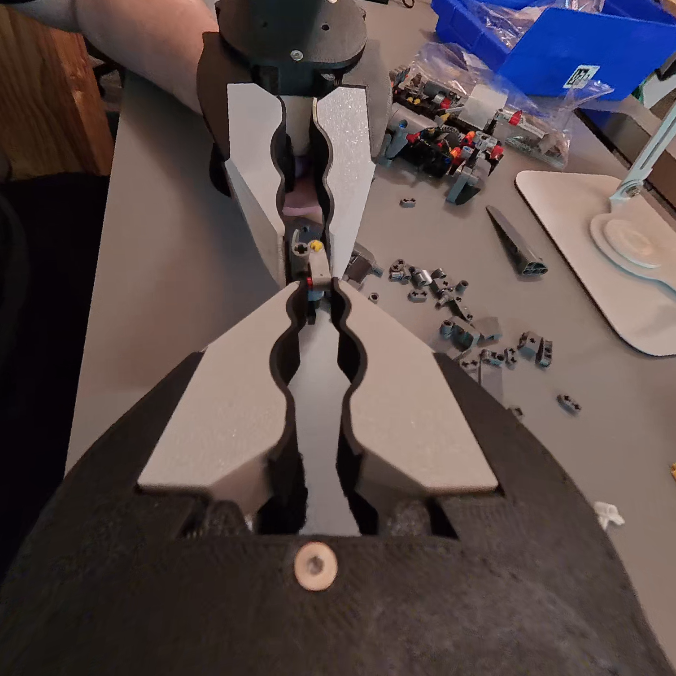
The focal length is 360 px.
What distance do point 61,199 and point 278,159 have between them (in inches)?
14.43

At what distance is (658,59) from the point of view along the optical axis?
20.39 inches

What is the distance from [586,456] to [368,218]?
230 millimetres

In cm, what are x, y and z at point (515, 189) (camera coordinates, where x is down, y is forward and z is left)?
(-15.8, 38.2, -18.6)

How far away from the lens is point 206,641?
0.145 feet

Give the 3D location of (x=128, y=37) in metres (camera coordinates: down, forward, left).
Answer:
(-0.250, 0.276, 0.174)

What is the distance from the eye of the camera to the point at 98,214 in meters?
0.389

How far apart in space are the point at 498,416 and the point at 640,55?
2.311 ft

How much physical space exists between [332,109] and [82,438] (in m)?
0.203

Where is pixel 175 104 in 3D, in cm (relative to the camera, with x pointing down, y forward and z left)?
(-22.3, 32.1, 15.5)

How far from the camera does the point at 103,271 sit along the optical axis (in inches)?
8.83

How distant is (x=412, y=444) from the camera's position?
7.3 centimetres

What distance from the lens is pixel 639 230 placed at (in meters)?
0.369

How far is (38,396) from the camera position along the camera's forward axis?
241mm

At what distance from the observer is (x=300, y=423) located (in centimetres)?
20.9

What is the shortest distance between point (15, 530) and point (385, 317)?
315 millimetres

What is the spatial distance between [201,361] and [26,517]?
0.914 ft

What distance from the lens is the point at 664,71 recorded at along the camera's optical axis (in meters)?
0.603
